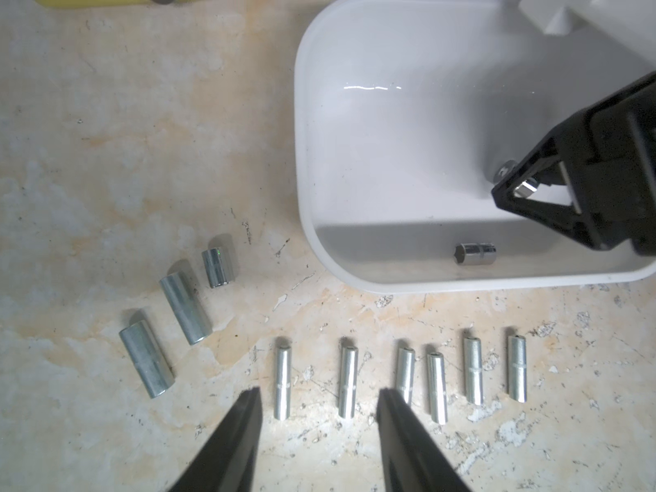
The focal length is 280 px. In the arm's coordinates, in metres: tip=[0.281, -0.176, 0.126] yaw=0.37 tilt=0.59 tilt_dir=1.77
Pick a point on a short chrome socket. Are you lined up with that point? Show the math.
Short chrome socket: pixel (525, 187)
Going straight down, the gripper lands at: (310, 335)
Gap right in the image ~ 0.135 m
Gap up in the image ~ 0.094 m
Image right, in the arm's axes = (cos(yaw), sin(yaw)) = (cos(0.37), sin(0.37)) = (0.932, 0.362)
Image up, in the arm's axes = (-sin(yaw), cos(yaw)) = (-0.362, 0.932)
Move = gap right * image right + gap up * image up = 0.135 * (0.932, 0.362) + 0.094 * (-0.362, 0.932) = (0.092, 0.136) m
New position = tip + move = (0.281, -0.176) + (0.092, 0.136) = (0.373, -0.040) m
Distance to move = sqrt(0.092**2 + 0.136**2) = 0.164 m
Lined up (within 0.02 m)? 0.164 >= 0.02, so no
